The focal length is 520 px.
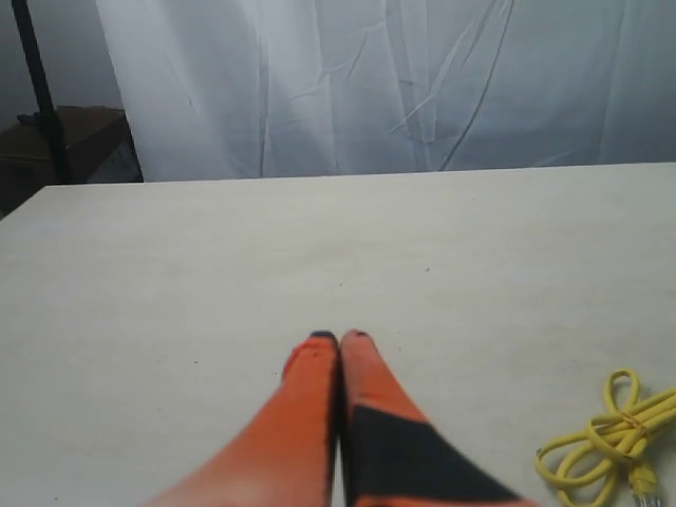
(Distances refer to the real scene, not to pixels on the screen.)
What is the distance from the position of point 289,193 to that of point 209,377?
314 mm

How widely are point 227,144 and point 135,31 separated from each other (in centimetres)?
19.5

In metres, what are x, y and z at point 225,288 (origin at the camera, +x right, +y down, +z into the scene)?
(-0.102, 0.054, 0.479)

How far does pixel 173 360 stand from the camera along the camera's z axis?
15.78 inches

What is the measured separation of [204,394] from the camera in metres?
0.370

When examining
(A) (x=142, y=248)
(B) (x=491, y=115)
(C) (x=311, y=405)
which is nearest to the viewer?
(C) (x=311, y=405)

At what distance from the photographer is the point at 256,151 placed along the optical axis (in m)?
0.809

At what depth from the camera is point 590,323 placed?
0.418m

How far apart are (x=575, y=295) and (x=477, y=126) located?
0.395m

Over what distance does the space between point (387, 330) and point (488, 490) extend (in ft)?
1.189

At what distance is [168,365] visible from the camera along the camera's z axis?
15.61 inches

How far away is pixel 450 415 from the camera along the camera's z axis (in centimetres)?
34.5

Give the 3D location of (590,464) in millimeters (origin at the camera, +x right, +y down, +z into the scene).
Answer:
(144, 133, 297)

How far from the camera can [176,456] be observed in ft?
1.071

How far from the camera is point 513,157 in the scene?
803 mm

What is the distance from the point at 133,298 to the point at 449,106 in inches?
20.54

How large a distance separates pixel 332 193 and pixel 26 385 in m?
0.380

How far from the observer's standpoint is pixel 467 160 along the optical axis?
0.809 m

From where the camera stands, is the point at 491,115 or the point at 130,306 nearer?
the point at 130,306

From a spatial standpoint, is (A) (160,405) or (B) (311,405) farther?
(A) (160,405)

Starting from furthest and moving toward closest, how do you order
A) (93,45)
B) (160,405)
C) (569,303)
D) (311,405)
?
(93,45) > (569,303) > (160,405) > (311,405)

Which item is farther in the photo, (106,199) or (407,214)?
(106,199)

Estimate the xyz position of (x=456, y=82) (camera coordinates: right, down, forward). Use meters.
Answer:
(0.174, -0.212, 0.754)
